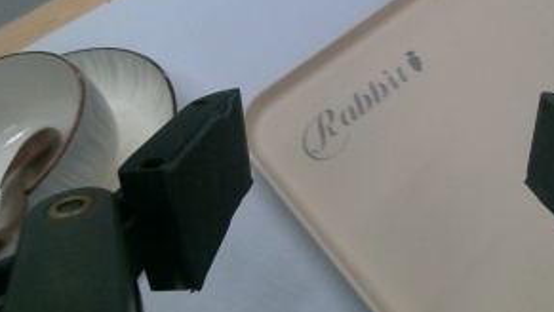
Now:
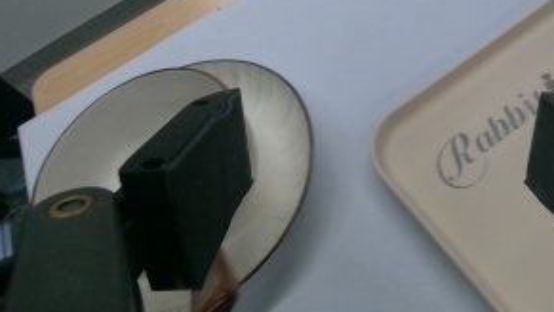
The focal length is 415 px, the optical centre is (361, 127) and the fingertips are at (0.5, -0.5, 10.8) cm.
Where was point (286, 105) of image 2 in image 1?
[160, 91]
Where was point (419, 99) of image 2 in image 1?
[290, 79]
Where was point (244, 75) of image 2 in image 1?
[121, 63]
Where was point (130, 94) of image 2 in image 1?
out of view
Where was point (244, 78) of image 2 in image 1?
[121, 67]
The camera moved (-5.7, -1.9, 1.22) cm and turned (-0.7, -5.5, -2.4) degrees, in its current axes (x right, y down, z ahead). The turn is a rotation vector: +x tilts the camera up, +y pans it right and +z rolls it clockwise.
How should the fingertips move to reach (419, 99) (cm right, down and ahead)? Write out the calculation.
Same point in image 1: (290, 79)
Lens distortion: small
Corrected for the turn = (290, 79) rotated by (0.7, 5.5, 2.4) degrees = (333, 72)
Shift in x = 333 - 419 = -86 px
Pixels from centre = 333 - 361 = -28 px
Depth = (focal length * move right - pixels from centre * move ahead) / shift = (415 * (-5.7) - (-28) * 1.22) / (-86) = (-2365.5 - (-34.16)) / (-86) = -2331.34 / (-86) = 27.1 cm
Right of the camera = (x - centre x) * depth / focal length = (419 - 361) * 27.1 / 415 = 3.8 cm
Down from the camera = (y - centre y) * depth / focal length = (99 - 127) * 27.1 / 415 = -1.8 cm
Offset = (right, down, depth) - fingertips = (3.8, -1.8, 27.1) - (0.5, -0.5, 10.8) = (3.3, -1.3, 16.3) cm
Would the fingertips close on that exact spot? no
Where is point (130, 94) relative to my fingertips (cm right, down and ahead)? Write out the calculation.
Same point in image 1: out of view, so can't triangulate
Depth: about 24.4 cm
Right of the camera = (x - centre x) * depth / focal length = (130 - 361) * 24.4 / 415 = -13.6 cm
Down from the camera = (y - centre y) * depth / focal length = (94 - 127) * 24.4 / 415 = -1.9 cm
Offset = (right, down, depth) - fingertips = (-13.6, -1.9, 24.4) - (0.5, -0.5, 10.8) = (-14.1, -1.4, 13.6) cm
Would the fingertips close on that exact spot? no
